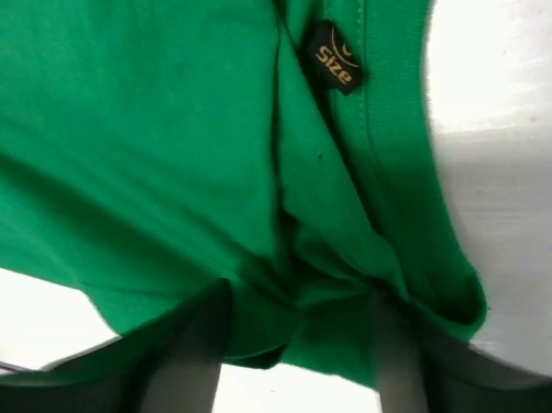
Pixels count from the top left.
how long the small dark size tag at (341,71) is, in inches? approx. 0.7 inches
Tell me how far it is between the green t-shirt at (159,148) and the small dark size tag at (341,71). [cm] approx. 6.9 centimeters
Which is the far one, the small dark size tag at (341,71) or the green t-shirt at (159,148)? the green t-shirt
